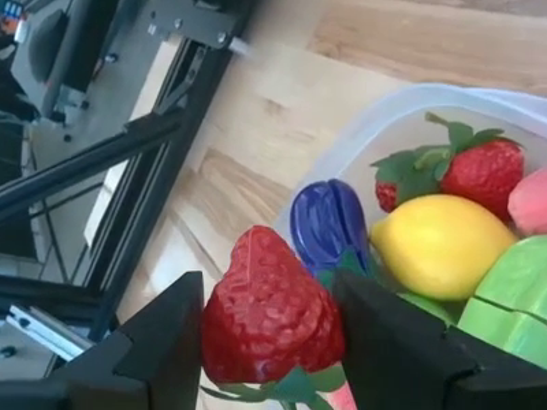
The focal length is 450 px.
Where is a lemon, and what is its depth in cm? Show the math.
Location: (441, 239)
Edge pixels: (396, 208), (482, 276)
Span in the image = √((482 − 396)² + (276 − 208)²) = 110 px
Actual span ≈ 4.2 cm
Depth = focal length × actual span / span in the image = 450 × 4.2 / 110 = 17.2 cm
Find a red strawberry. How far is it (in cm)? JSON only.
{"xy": [271, 325], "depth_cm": 9.2}
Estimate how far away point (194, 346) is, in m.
0.087
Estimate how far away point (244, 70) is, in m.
0.387
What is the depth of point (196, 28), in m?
0.424
